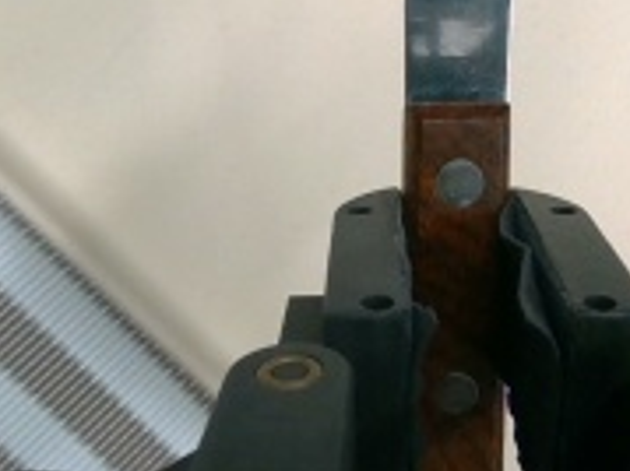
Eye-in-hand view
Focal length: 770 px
what is distance of the surface at (15, 427) to the camera The camera is 164 mm from the surface at (15, 427).
what is distance of the brown wooden handle at (452, 455) to the camera The camera is 99 mm from the brown wooden handle at (452, 455).
what is distance of the surface at (336, 191) to the camera The camera is 179 mm from the surface at (336, 191).
what is distance of the surface at (529, 145) to the camera The camera is 191 mm from the surface at (529, 145).
what is distance of the surface at (501, 367) to the camera The camera is 97 mm from the surface at (501, 367).
what is distance of the surface at (519, 40) to the camera The camera is 192 mm from the surface at (519, 40).
Please report the distance between the lens and the surface at (427, 170). I'd estimate 98 mm.
The surface at (441, 114) is how far from the camera? Approximately 96 mm.
